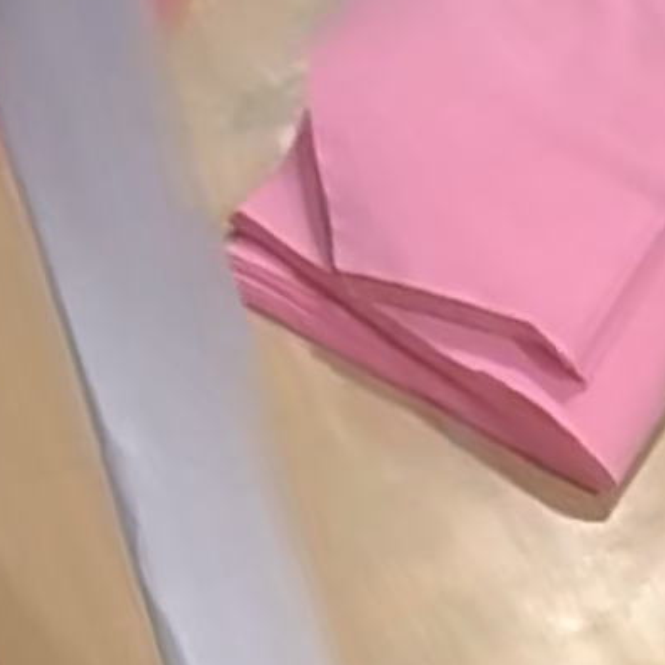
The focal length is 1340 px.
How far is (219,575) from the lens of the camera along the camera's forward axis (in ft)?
1.694

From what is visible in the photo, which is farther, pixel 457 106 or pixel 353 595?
pixel 457 106

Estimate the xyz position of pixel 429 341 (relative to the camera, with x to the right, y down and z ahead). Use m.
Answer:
(0.055, 0.005, 0.759)

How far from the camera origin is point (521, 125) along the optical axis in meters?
0.784

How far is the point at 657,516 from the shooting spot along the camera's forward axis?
0.736 metres

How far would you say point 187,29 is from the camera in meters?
0.976

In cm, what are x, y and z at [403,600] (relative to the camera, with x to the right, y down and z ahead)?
(3.7, 13.9, 70.2)

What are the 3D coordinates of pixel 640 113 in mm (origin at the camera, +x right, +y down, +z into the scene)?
(180, -128, 771)

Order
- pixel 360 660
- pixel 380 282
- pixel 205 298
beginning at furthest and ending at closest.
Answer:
pixel 380 282 > pixel 360 660 > pixel 205 298

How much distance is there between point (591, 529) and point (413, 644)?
0.395 feet

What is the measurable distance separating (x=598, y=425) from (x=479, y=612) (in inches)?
4.85

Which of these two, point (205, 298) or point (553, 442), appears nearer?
point (205, 298)

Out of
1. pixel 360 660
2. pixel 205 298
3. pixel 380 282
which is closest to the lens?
pixel 205 298

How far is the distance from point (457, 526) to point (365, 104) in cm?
26.4

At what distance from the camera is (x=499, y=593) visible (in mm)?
709

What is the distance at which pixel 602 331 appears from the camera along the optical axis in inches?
28.78

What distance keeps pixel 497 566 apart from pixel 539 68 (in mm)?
298

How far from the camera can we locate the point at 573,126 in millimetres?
776

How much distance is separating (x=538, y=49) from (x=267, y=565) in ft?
1.355

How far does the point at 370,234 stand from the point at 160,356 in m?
0.326

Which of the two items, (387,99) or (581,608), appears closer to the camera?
(581,608)

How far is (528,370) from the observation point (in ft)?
2.403

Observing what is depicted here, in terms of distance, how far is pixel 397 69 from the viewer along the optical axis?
2.699ft
